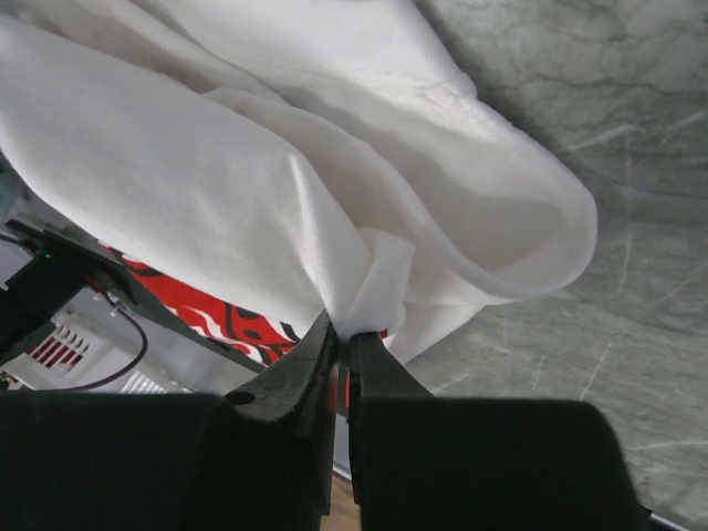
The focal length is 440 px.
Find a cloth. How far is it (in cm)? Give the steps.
Location: (416, 229)
Edges: (25, 180), (578, 180)
Span in pixels = 578 - 25 = 553 px
Physical span: about 18.2 cm
Depth = focal length * physical span / span in pixels = 440 * 18.2 / 553 = 14.5 cm
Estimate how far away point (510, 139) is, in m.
0.13
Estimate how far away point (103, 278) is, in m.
0.51
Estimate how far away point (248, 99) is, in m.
0.15
